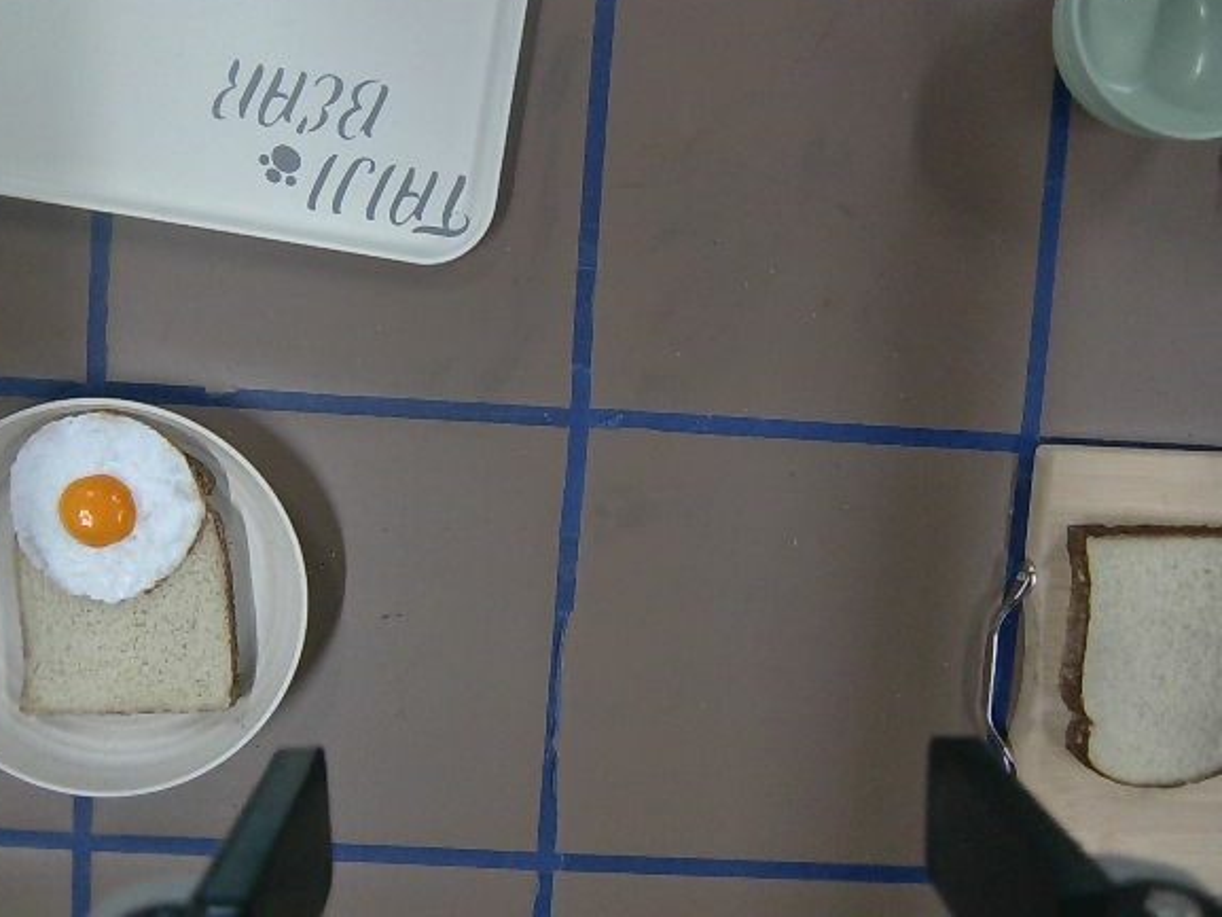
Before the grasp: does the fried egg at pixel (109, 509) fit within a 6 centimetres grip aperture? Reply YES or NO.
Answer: NO
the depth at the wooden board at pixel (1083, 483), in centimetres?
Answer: 50.9
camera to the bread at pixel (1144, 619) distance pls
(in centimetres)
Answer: 50.1
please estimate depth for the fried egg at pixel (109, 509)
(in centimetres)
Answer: 47.2
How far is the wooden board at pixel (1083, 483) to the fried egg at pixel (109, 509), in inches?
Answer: 19.3
